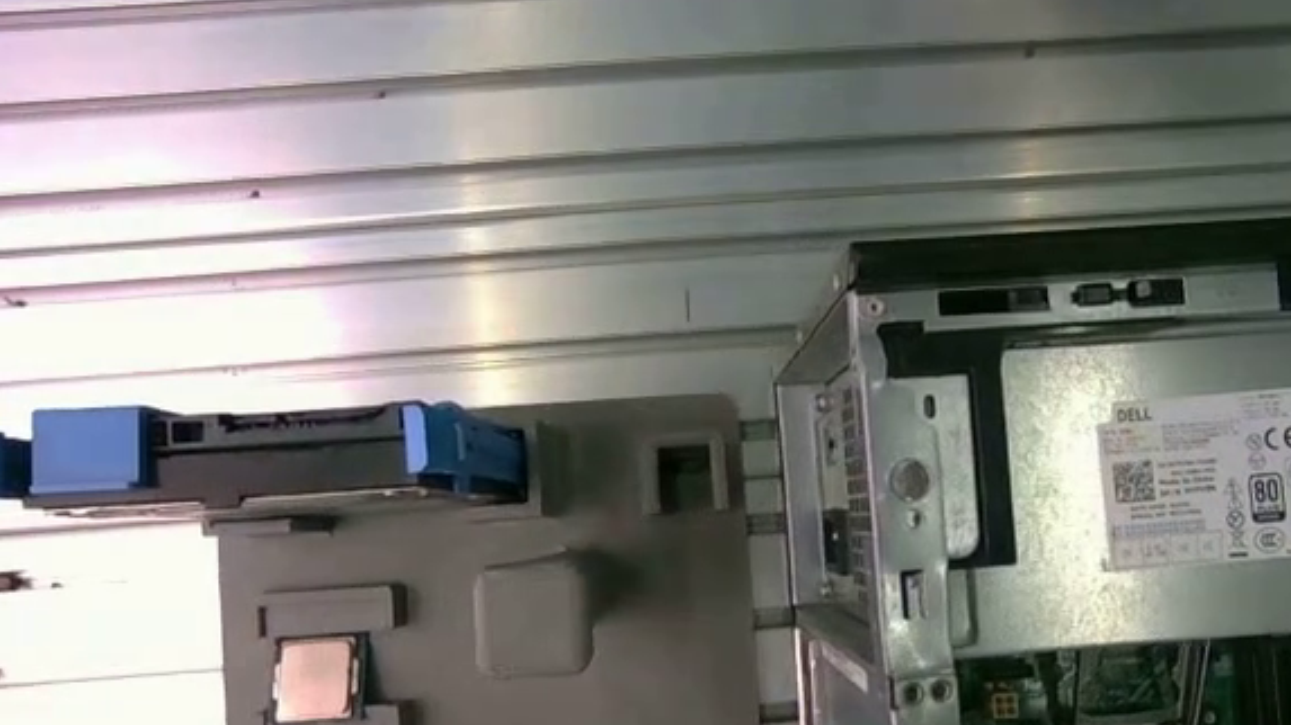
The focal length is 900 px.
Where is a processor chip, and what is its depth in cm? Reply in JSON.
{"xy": [318, 669], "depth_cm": 35.7}
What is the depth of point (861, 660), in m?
0.234
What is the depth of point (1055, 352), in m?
0.222
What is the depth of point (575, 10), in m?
0.388
